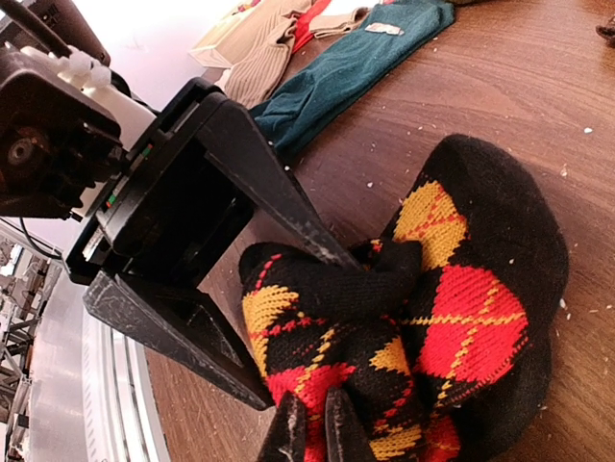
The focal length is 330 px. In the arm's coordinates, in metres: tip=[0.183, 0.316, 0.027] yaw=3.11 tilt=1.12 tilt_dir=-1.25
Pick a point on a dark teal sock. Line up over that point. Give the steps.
Dark teal sock: at (323, 90)
Spot straight below the gripper: (361, 406)
Error right in the picture: about 0.001 m
Error up in the picture: about 0.182 m
Picture right, in the arm's axes = (cos(yaw), sin(yaw)) = (cos(3.11), sin(3.11)) = (-1.000, 0.032)
Picture up, in the arm's axes = (-sin(yaw), cos(yaw)) = (-0.032, -1.000)
Move = error right * picture right + error up * picture up = 0.001 * (-1.000, 0.032) + 0.182 * (-0.032, -1.000) = (-0.007, -0.182) m
New position = tip + move = (0.183, 0.316) + (-0.007, -0.182) = (0.176, 0.134) m
Length of the move = sqrt((-0.007)^2 + (-0.182)^2) = 0.182 m
Lined up to begin with (within 0.02 m)? 0.182 >= 0.02, so no
